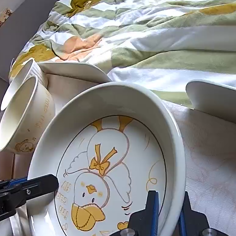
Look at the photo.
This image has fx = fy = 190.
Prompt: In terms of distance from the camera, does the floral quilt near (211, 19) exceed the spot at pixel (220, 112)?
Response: Yes

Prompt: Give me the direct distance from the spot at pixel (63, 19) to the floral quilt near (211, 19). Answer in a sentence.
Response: Taking depth into account, the spot at pixel (63, 19) and the floral quilt near (211, 19) are 92.8 cm apart.

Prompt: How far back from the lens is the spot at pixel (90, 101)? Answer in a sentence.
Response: The depth of the spot at pixel (90, 101) is 18.7 cm.

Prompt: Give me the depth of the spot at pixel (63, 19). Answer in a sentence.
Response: The distance between the camera and the spot at pixel (63, 19) comes out to 99.7 cm.

